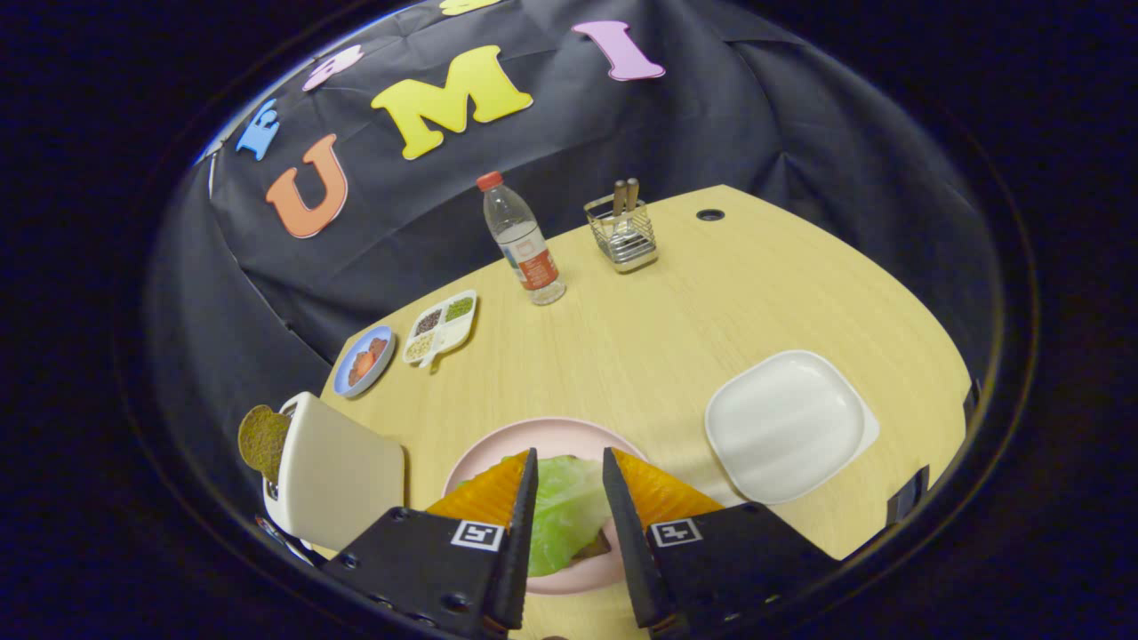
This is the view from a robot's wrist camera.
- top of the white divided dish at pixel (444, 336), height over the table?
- 17 mm
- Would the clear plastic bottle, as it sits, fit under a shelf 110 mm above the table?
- no
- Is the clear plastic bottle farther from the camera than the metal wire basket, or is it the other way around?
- the metal wire basket
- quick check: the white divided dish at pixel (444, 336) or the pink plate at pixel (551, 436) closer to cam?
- the pink plate
